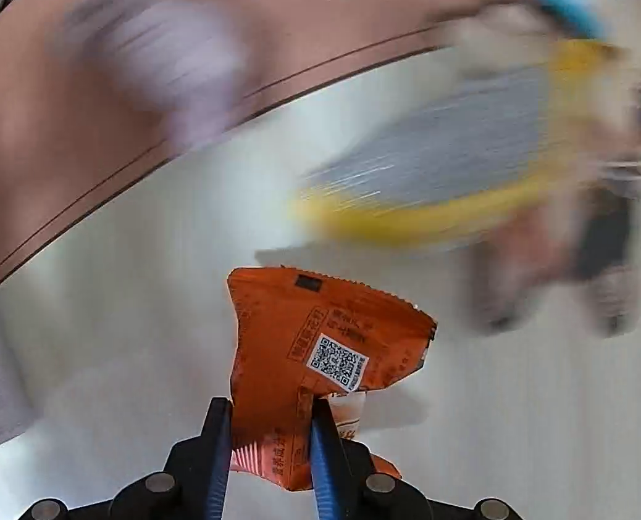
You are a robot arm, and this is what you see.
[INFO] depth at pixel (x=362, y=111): 16 cm
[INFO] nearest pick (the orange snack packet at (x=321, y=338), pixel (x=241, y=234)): the orange snack packet at (x=321, y=338)
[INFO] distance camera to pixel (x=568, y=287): 15 cm
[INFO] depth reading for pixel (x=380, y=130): 16 cm
